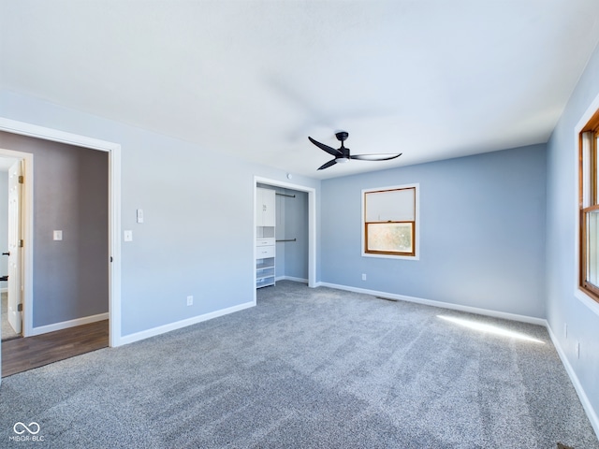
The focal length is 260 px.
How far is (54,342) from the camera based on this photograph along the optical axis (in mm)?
3088

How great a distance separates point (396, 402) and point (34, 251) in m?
4.47

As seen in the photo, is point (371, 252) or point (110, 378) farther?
point (371, 252)

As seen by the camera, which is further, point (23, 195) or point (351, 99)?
point (23, 195)

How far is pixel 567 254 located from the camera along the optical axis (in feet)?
8.21

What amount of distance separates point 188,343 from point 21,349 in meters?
1.76

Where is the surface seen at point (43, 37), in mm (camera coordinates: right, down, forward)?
(-1613, -1177, 1667)

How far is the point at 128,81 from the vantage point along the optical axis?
84.6 inches

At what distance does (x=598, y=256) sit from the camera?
199 centimetres

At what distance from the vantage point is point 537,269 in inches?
146

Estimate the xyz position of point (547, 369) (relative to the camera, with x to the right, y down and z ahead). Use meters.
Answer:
(2.31, 1.36, 2.47)

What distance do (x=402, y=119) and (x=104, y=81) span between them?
2.79 m

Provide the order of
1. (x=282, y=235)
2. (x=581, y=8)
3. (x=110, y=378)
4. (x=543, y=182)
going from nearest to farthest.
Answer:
(x=581, y=8) < (x=110, y=378) < (x=543, y=182) < (x=282, y=235)

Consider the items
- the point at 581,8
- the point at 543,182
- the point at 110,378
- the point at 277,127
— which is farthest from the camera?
the point at 543,182

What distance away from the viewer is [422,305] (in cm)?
457

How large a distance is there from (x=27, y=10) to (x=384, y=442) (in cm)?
324

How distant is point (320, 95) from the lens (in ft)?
7.68

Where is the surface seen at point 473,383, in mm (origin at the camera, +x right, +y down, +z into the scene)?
(1486, 1358, 2264)

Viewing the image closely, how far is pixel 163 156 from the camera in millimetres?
3395

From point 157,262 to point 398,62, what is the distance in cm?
331

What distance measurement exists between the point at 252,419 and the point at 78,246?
3.60 metres

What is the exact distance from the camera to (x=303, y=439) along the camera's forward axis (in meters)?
1.65
